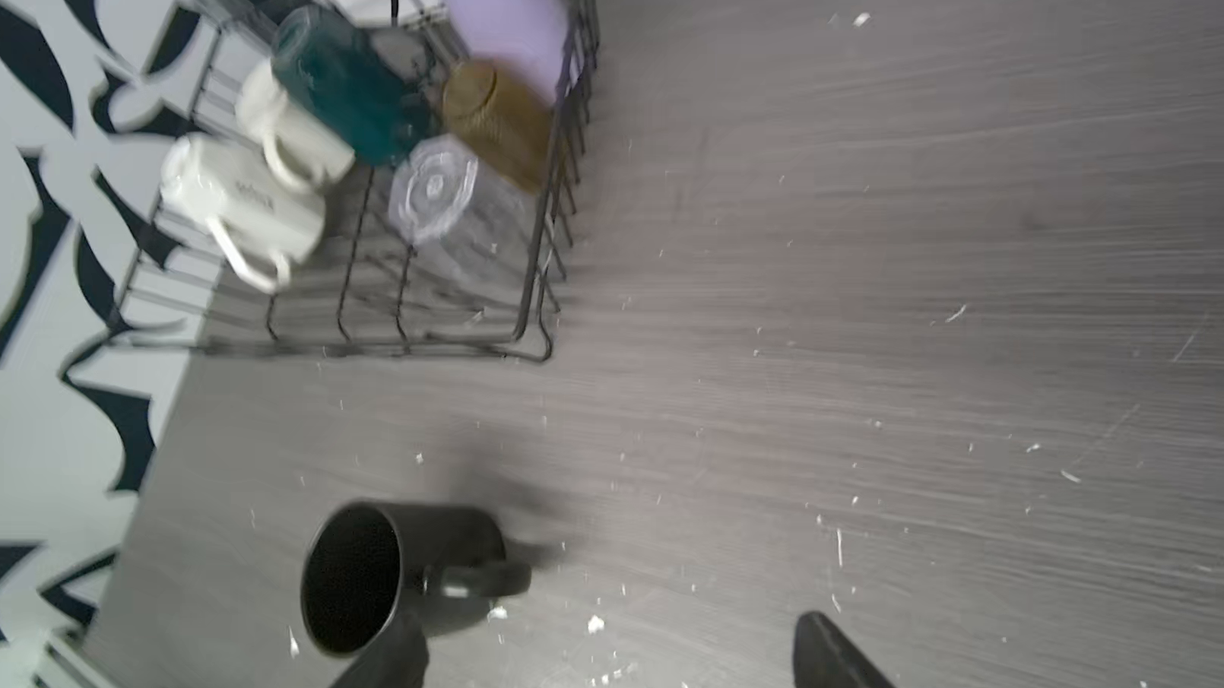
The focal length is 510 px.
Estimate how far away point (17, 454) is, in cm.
52.0
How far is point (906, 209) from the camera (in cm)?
30.8
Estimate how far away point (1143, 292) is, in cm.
24.9
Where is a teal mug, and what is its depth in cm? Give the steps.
Position in the image: (346, 90)
Edge pixels: (317, 118), (379, 55)
Apparent size = sqrt((379 - 317)^2 + (118 - 55)^2) = 88 px
Physical size: about 7.1 cm
Distance = focal length * physical size / apparent size = 510 * 7.1 / 88 = 41.1 cm
